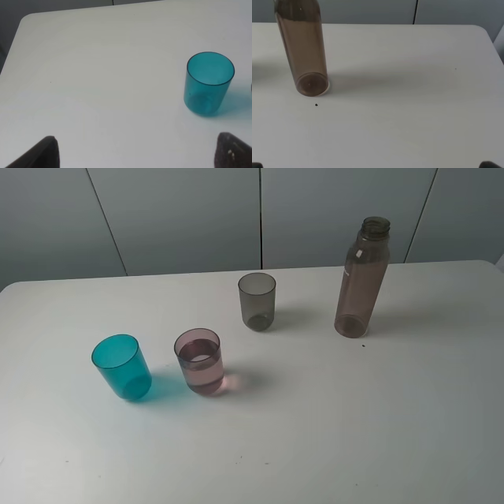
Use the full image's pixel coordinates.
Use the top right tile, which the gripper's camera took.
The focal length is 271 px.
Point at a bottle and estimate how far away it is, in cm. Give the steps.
Pixel: (303, 47)
Opposite edges: (284, 46), (323, 41)
Apparent size = sqrt((323 - 284)**2 + (46 - 41)**2) = 39 px
True size ~ 5.9 cm
Distance from the camera = focal length * true size / apparent size = 271 * 5.9 / 39 = 41.0 cm
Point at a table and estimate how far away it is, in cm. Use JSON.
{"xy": [405, 105], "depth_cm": 49.4}
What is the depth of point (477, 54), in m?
0.600
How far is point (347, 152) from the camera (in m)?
0.425
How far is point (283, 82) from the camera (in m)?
0.519
